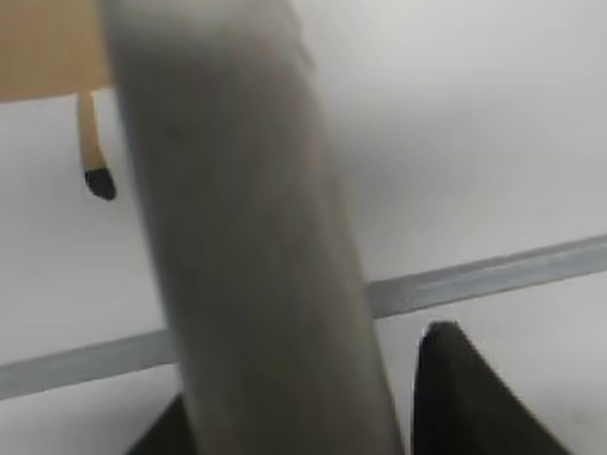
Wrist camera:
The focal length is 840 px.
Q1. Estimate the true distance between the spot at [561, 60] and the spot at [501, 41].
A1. 13 millimetres.

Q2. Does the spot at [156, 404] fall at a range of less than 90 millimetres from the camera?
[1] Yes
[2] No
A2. 2

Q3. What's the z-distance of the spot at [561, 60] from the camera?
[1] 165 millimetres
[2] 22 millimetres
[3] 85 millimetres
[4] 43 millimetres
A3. 1

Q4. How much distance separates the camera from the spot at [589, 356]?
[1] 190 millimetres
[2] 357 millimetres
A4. 1

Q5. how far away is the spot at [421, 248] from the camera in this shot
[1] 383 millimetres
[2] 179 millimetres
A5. 2

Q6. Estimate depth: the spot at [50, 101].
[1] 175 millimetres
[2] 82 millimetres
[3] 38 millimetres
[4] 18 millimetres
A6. 1

